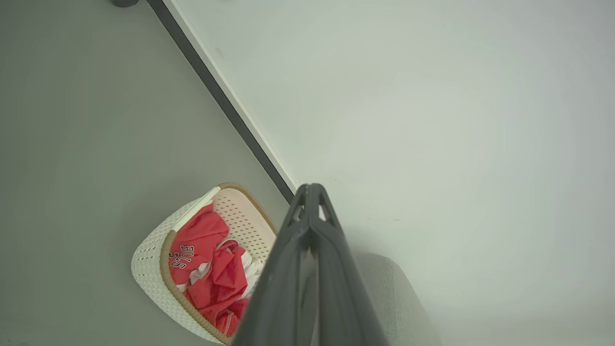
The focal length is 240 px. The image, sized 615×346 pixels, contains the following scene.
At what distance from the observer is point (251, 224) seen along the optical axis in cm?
53.0

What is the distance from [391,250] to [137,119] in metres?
0.89

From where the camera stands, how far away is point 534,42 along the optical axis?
17.67 inches

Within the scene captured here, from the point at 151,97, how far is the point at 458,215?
3.025 feet

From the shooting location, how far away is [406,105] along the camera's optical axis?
588 millimetres

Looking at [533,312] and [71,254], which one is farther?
[533,312]

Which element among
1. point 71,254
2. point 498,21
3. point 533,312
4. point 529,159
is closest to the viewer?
point 71,254

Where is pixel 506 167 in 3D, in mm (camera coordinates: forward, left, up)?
(617, -548, 44)

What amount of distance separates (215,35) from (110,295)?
606 mm

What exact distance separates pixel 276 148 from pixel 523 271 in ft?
3.08

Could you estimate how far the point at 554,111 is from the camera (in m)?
0.51

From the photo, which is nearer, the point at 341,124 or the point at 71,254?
the point at 71,254

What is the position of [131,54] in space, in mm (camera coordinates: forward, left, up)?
(512, 399, 296)

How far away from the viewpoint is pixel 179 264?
0.44m

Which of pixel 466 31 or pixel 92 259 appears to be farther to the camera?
pixel 466 31

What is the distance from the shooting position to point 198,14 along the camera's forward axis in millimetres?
558

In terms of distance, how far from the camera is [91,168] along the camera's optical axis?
0.40 metres

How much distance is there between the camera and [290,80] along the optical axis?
1.993 ft

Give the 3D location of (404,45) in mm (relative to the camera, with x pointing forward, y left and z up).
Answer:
(515, -222, 312)

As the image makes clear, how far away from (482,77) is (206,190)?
71.2 centimetres

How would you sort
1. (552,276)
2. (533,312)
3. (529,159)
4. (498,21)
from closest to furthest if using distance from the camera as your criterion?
(498,21), (529,159), (552,276), (533,312)

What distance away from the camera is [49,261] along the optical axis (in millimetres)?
319

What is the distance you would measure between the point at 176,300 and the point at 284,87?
1.746ft
